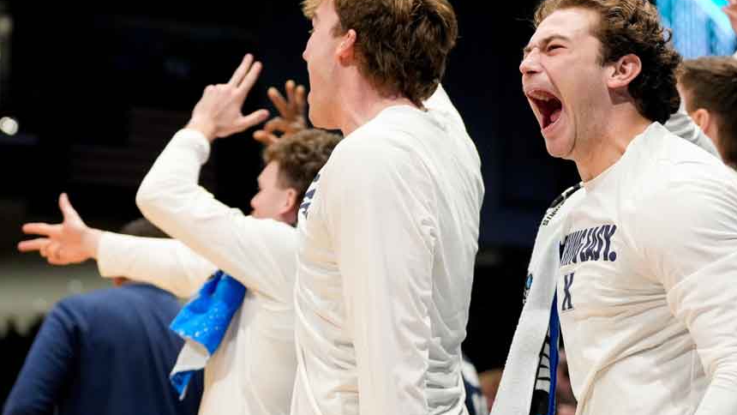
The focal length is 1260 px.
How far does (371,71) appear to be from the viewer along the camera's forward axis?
2390 millimetres

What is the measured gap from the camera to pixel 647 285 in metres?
1.89

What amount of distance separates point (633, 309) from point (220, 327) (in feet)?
4.31

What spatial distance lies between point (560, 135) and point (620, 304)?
325 millimetres

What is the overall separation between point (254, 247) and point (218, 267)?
19 cm

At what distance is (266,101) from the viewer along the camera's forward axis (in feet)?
27.8

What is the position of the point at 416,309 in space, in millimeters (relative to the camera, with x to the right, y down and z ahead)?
(78, 166, 2057)

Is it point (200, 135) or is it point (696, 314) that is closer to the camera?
point (696, 314)

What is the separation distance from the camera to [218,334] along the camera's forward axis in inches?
117

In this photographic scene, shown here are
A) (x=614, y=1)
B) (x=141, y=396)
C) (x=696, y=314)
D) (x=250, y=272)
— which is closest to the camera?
(x=696, y=314)

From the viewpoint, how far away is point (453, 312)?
7.39 feet

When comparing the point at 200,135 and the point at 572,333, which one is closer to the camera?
the point at 572,333

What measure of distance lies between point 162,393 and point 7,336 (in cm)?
1109

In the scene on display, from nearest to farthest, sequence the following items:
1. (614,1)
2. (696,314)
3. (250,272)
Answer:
(696,314)
(614,1)
(250,272)

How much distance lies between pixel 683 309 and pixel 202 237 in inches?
53.8

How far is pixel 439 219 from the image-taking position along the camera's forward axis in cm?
220

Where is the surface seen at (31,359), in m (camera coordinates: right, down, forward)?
(-0.97, 0.44, 3.66)

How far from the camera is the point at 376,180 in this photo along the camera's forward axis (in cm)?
210

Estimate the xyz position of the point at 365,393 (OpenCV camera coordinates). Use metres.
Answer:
(0.00, 0.30, 2.02)

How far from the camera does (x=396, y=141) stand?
2.18m

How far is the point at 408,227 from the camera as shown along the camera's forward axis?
2.09 meters

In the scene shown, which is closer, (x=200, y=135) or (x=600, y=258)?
(x=600, y=258)

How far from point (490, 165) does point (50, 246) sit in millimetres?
4485
